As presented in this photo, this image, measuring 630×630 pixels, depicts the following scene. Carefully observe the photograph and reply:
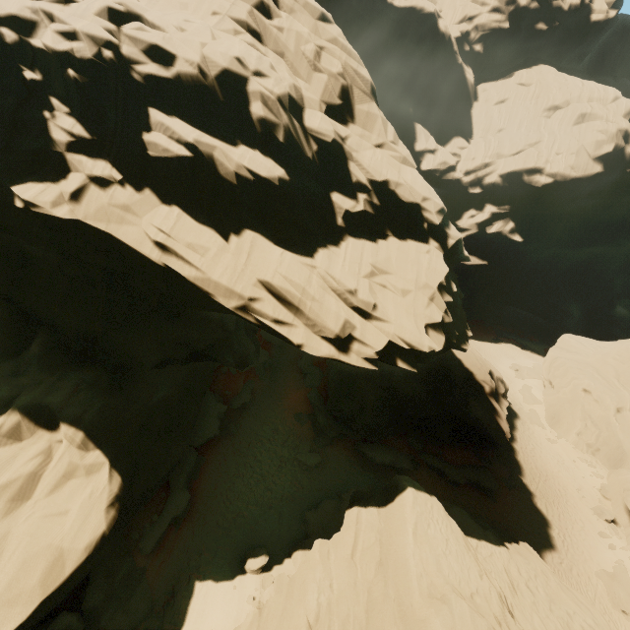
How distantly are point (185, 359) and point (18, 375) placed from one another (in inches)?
258

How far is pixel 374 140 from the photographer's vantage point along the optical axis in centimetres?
1675

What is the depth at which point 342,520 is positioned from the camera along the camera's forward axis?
757 inches

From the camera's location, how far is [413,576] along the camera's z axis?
11781 millimetres

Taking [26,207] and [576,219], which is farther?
[576,219]

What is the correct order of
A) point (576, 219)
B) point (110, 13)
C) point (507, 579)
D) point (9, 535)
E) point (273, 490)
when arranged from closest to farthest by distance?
point (9, 535) → point (110, 13) → point (507, 579) → point (273, 490) → point (576, 219)

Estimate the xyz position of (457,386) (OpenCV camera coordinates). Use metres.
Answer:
(12.21, 6.12, 27.03)

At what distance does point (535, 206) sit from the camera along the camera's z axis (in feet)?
167

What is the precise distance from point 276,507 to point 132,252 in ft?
55.4

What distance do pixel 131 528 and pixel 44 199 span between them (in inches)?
595

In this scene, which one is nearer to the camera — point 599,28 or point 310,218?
point 310,218

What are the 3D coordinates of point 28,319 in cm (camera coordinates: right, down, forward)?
(-1324, 20, 1453)

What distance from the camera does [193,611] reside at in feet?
46.2

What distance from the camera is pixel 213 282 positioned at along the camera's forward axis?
39.8 feet

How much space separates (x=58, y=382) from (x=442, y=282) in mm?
18420

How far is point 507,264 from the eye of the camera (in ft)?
183

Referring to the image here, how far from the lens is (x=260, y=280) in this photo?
12539 mm

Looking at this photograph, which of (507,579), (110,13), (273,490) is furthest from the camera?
(273,490)

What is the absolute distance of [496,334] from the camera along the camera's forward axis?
200ft

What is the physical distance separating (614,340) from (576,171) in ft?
113

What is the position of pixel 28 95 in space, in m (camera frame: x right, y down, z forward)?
(-11.32, -8.64, 12.42)

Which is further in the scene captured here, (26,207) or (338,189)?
(338,189)

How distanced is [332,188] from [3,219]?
13775 millimetres
